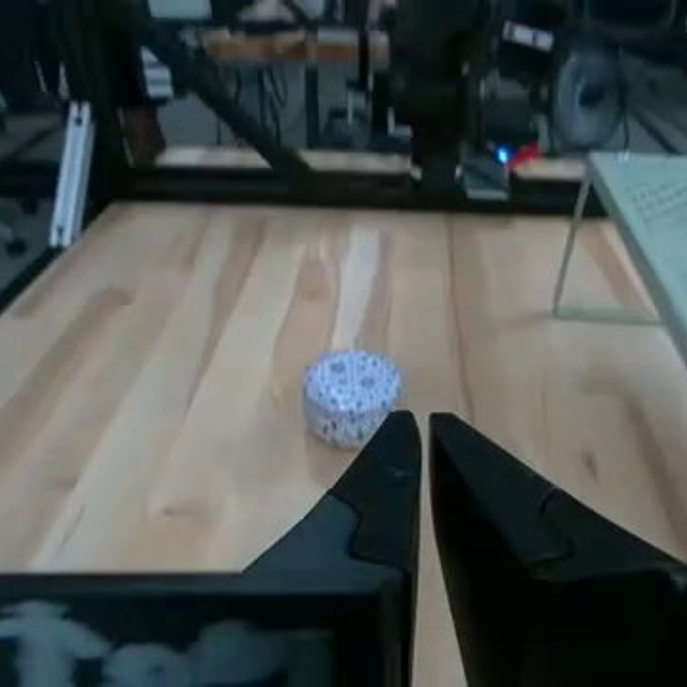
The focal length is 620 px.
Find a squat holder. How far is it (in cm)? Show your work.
Location: (350, 397)
Opposite edges: (352, 352), (352, 447)
Size in the image = 447 − 352 = 95 px
Physical size ≈ 6.1 cm
Distance = focal length × physical size / size in the image = 620 × 6.1 / 95 = 39.8 cm
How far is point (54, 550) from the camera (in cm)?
32.0
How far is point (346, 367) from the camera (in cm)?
38.8
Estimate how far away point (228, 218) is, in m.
0.653
